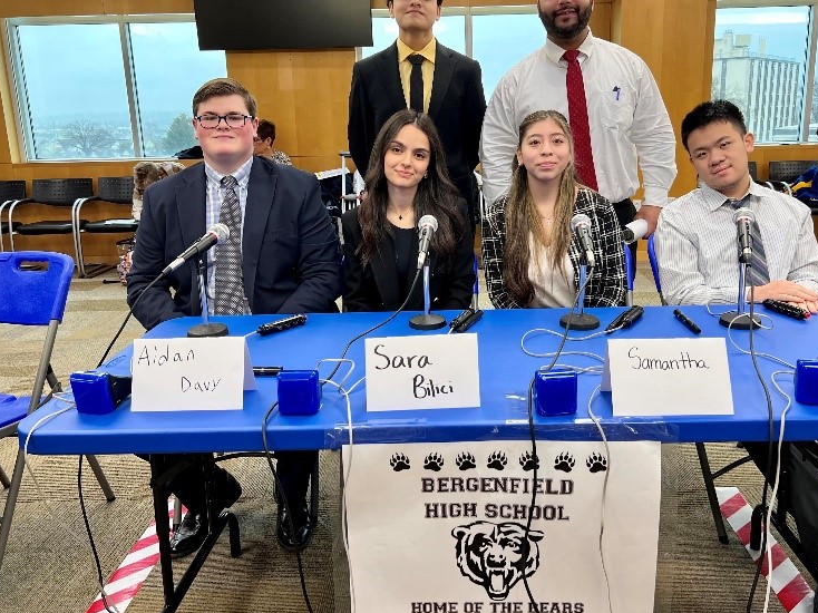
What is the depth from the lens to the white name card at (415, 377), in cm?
114.2
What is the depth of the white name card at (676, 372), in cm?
111.4
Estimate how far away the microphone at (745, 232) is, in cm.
136.5
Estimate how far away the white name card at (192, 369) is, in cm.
118.5
